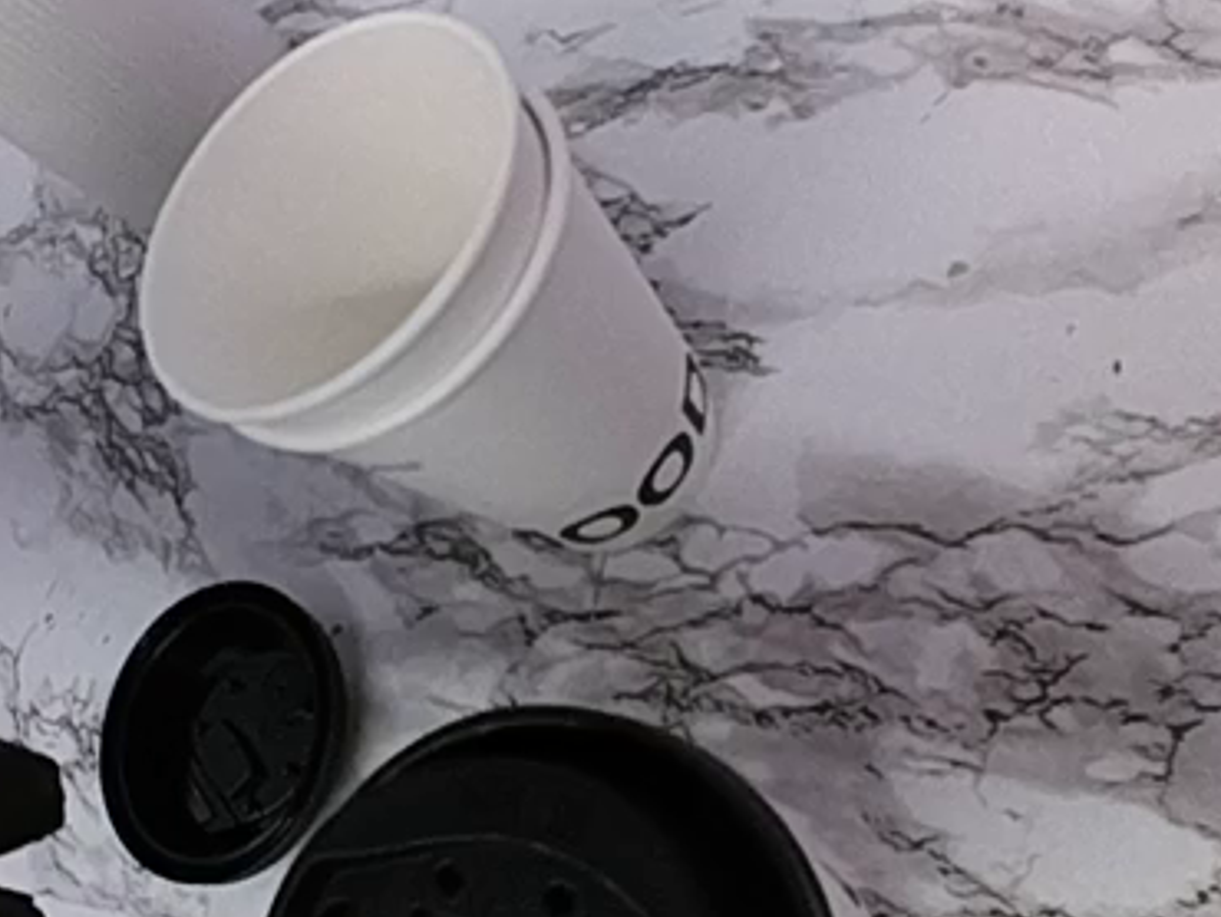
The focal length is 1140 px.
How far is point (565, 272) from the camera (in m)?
0.198
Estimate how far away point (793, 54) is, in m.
0.305
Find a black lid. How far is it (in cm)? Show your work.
Pixel: (222, 727)
Edge pixels: (174, 880), (271, 589)
Apparent span = sqrt((271 - 174)^2 + (880 - 589)^2) = 307 px
Physical span ≈ 8.9 cm
Depth = focal length * physical span / apparent span = 1140 * 8.9 / 307 = 33.0 cm
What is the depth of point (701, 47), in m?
0.324
